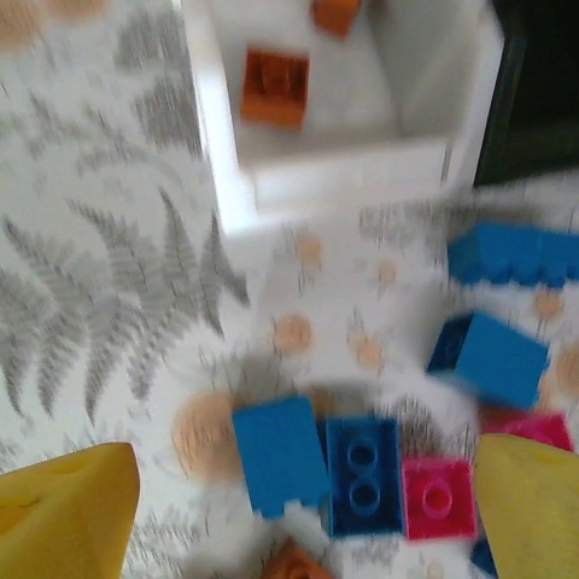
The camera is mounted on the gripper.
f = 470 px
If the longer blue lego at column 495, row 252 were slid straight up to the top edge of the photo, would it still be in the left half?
No
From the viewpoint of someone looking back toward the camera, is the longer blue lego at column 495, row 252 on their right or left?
Left
